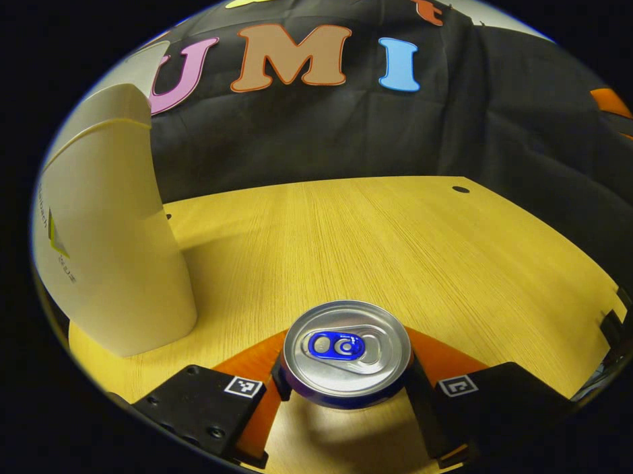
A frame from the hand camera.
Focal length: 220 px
Is the spot at (337, 232) more remote from the camera than the upright can at (346, 353)?
yes
depth from camera for the spot at (223, 102)
(Unit: centimetres)
43.5
Let me check the distance from the spot at (337, 232) to the spot at (403, 197). (Unit: centimetres)
20.6
